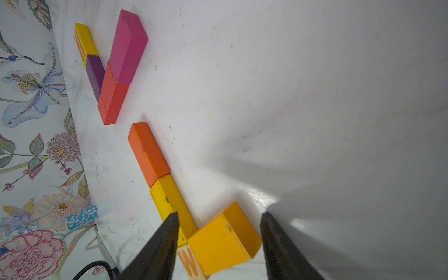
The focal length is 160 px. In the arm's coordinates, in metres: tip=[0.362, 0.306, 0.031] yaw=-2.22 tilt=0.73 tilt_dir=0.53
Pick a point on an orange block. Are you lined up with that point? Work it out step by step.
Orange block: pixel (147, 152)
Where the gripper would land, going straight down: (224, 219)
Error right in the image ≈ -0.094 m
Error up in the image ≈ 0.021 m
Image right, in the arm's axes = (cos(yaw), sin(yaw)) = (cos(-2.22), sin(-2.22)) = (-0.605, -0.797)
Image up, in the arm's axes = (-sin(yaw), cos(yaw)) = (0.797, -0.605)
Move = error right × image right + error up × image up = -0.094 × (-0.605, -0.797) + 0.021 × (0.797, -0.605) = (0.074, 0.062) m
New position = tip + move = (0.362, 0.306) + (0.074, 0.062) = (0.436, 0.368) m
Length of the move = √(0.074² + 0.062²) = 0.097 m
Lined up (within 0.02 m)? 0.097 ≥ 0.02, so no
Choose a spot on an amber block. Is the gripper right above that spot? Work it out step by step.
Amber block: pixel (222, 240)
Where the gripper would land, going straight down: (224, 219)
Error right in the image ≈ -0.001 m
Error up in the image ≈ -0.016 m
Image right, in the arm's axes = (cos(yaw), sin(yaw)) = (cos(-2.22), sin(-2.22)) = (-0.605, -0.797)
Image up, in the arm's axes = (-sin(yaw), cos(yaw)) = (0.797, -0.605)
Move = error right × image right + error up × image up = -0.001 × (-0.605, -0.797) + (-0.016) × (0.797, -0.605) = (-0.012, 0.010) m
New position = tip + move = (0.362, 0.306) + (-0.012, 0.010) = (0.350, 0.316) m
Length of the move = √((-0.012)² + 0.010²) = 0.016 m
Lined up (within 0.02 m)? 0.016 < 0.02, so yes
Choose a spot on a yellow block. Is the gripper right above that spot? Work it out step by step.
Yellow block: pixel (169, 201)
Where the gripper would land, going straight down: (224, 219)
Error right in the image ≈ -0.063 m
Error up in the image ≈ -0.016 m (as if seen from straight overhead; perspective puts the point's pixel above the landing spot)
Image right, in the arm's axes = (cos(yaw), sin(yaw)) = (cos(-2.22), sin(-2.22)) = (-0.605, -0.797)
Image up, in the arm's axes = (-sin(yaw), cos(yaw)) = (0.797, -0.605)
Move = error right × image right + error up × image up = -0.063 × (-0.605, -0.797) + (-0.016) × (0.797, -0.605) = (0.025, 0.060) m
New position = tip + move = (0.362, 0.306) + (0.025, 0.060) = (0.387, 0.366) m
Length of the move = √(0.025² + 0.060²) = 0.065 m
Lined up (within 0.02 m)? 0.065 ≥ 0.02, so no
